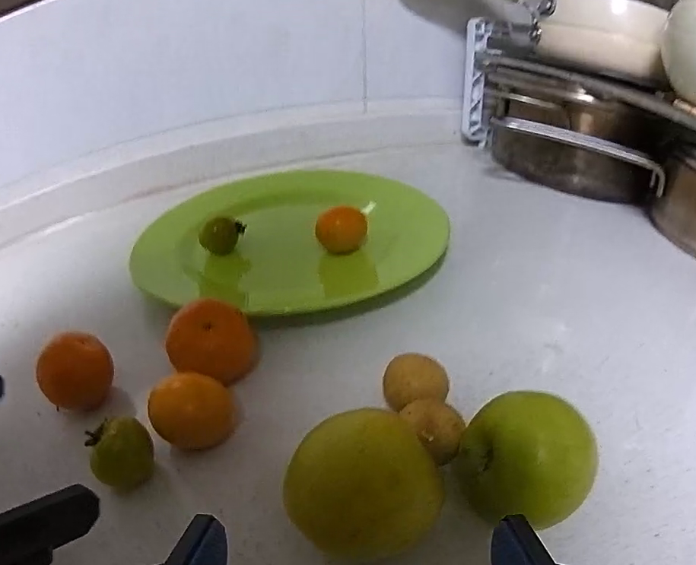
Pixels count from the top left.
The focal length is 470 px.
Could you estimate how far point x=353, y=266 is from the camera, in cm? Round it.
29 cm

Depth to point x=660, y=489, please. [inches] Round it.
6 in

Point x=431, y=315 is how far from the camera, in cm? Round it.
26 cm

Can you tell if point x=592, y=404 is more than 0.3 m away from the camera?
no

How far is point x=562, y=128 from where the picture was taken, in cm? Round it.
40 cm

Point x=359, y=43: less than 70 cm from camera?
yes

